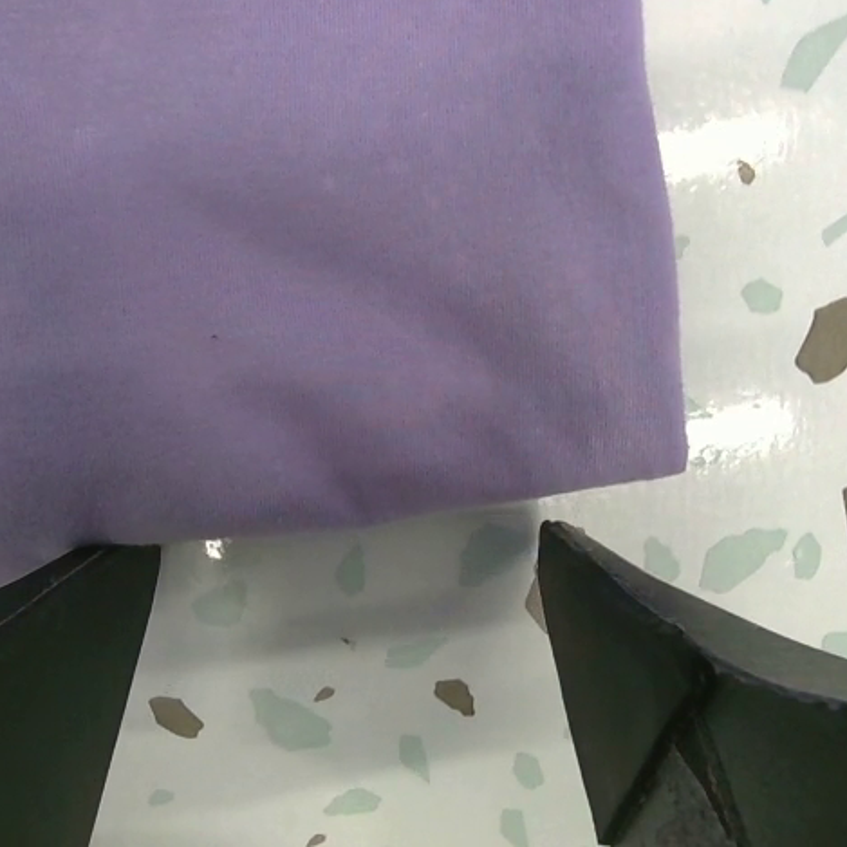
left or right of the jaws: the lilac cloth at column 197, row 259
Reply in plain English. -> Easy: left.
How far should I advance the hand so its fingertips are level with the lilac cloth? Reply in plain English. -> Something like 3.0 cm.
